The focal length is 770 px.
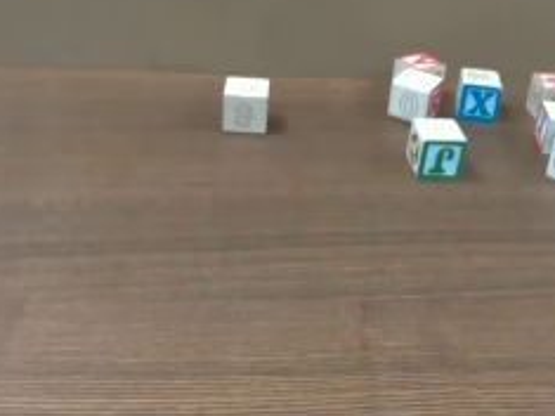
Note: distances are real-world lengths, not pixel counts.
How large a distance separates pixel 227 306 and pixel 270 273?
0.113ft

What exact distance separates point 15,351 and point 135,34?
1.064 feet

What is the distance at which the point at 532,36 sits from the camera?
62.2cm

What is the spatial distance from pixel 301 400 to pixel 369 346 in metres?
0.048

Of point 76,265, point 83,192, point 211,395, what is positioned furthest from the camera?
point 83,192

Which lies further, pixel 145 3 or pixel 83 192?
pixel 145 3

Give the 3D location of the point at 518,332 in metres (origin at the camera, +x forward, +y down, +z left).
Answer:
(0.380, 0.062, -0.121)

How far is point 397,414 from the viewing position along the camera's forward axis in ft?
1.089

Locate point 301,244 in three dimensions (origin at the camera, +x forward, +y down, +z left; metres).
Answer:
(0.435, 0.020, -0.014)

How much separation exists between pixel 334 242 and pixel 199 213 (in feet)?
0.268

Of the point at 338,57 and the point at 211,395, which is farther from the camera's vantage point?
the point at 338,57

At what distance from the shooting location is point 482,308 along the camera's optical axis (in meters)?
0.393

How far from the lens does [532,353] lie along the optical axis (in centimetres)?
36.7

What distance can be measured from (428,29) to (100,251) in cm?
33.9

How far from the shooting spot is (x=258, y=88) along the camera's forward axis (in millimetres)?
535

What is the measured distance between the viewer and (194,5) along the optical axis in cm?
59.8

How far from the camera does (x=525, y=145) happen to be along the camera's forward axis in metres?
0.549

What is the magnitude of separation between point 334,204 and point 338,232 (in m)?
0.029

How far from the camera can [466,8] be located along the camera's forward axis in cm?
60.7

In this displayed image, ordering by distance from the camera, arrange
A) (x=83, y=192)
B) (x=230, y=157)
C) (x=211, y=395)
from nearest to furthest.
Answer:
(x=211, y=395)
(x=83, y=192)
(x=230, y=157)

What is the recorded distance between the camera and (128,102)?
0.573 meters

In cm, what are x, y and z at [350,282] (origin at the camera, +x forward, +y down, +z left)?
(40.8, 3.9, -4.0)

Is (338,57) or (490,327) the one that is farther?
(338,57)
